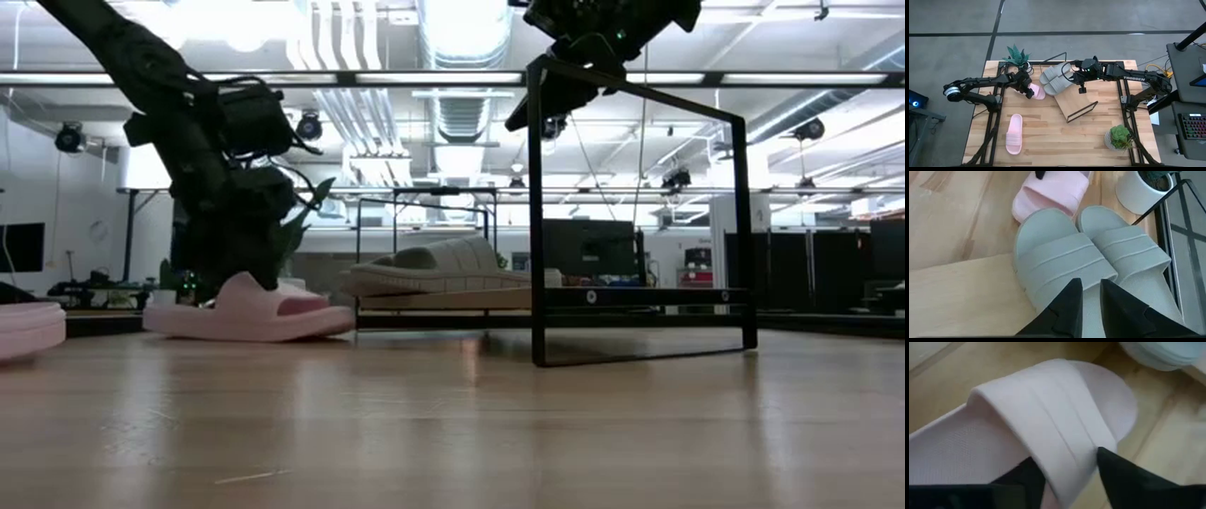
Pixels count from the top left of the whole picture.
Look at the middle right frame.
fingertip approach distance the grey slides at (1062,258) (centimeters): 14
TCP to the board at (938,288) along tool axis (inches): 5
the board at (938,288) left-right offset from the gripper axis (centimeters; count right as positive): -16
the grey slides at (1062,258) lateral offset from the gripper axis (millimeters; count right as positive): -25
